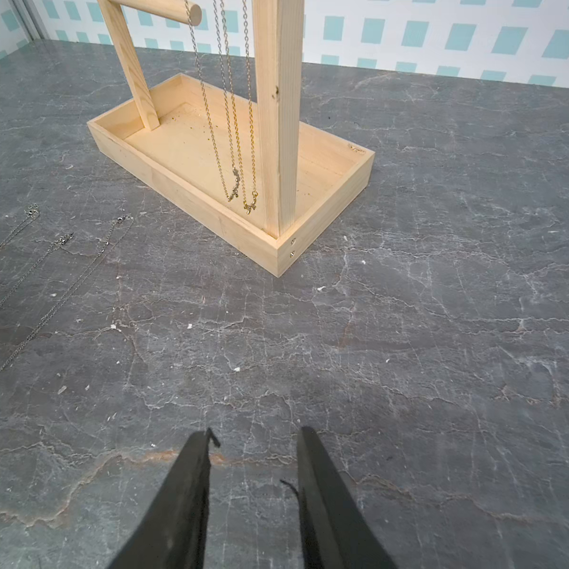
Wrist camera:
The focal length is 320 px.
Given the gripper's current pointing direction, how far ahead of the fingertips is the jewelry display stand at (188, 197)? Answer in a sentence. Depth-wise, along the approach, the jewelry display stand at (188, 197) lies in front of the fingers by 25.5 cm.
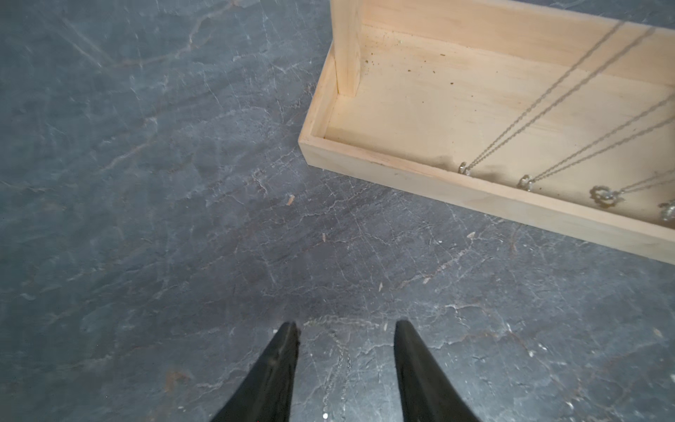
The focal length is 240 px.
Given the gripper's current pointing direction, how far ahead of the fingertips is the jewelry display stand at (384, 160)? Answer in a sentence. Depth-wise, along the approach, the jewelry display stand at (384, 160) lies in front of the fingers by 8.9 cm.
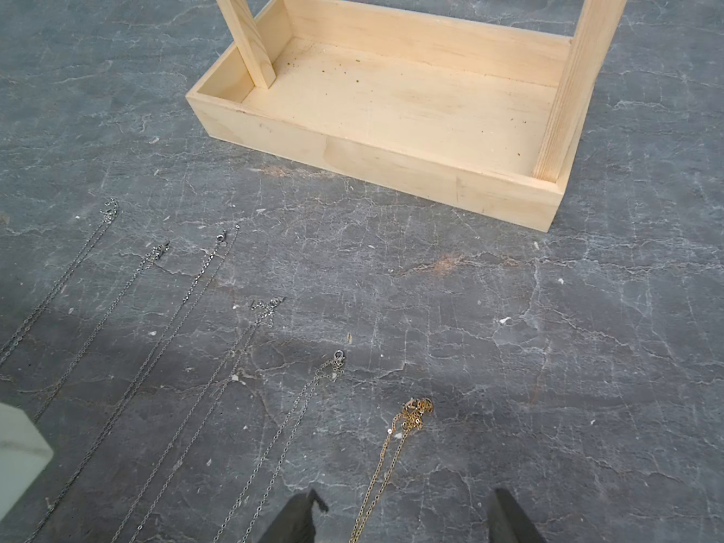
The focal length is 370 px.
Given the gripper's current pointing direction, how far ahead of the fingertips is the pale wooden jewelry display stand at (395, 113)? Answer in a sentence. Depth-wise, along the approach, the pale wooden jewelry display stand at (395, 113) lies in front of the fingers by 30.4 cm.
